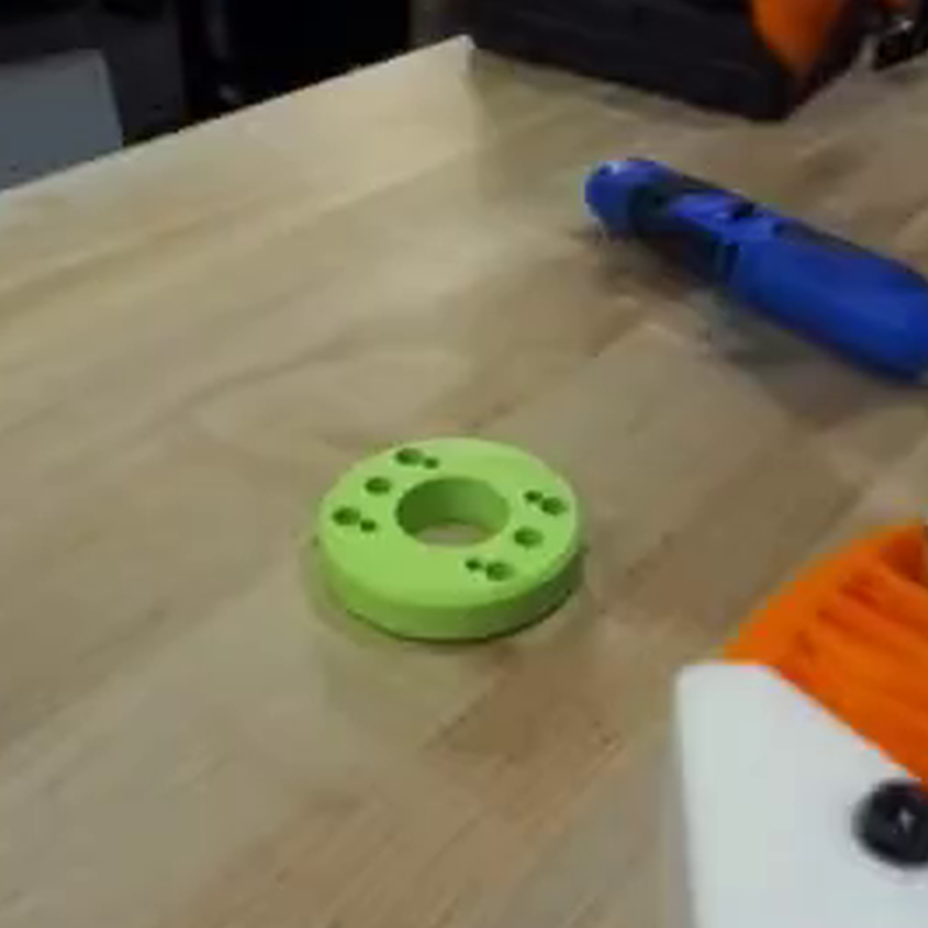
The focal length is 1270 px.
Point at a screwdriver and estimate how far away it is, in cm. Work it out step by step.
Pixel: (824, 285)
Edges: (766, 317), (810, 229)
Apparent size = √((810 - 766)² + (317 - 229)²) = 98 px
Real size ≈ 4.2 cm
Distance = focal length · real size / apparent size = 1270 · 4.2 / 98 = 54.4 cm
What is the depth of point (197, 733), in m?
0.371
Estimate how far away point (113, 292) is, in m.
0.569
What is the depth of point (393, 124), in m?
0.747
